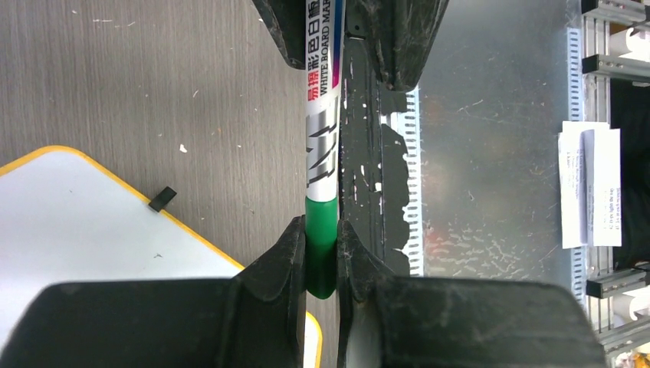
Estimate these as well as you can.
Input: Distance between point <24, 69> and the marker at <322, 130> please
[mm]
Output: 383 millimetres
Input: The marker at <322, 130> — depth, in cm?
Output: 9.7 centimetres
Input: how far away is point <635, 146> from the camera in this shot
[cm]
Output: 78.8 centimetres
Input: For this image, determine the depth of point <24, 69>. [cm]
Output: 32.2 centimetres
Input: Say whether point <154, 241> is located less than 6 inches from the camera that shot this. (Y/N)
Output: N
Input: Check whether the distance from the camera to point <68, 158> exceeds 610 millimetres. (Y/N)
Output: N
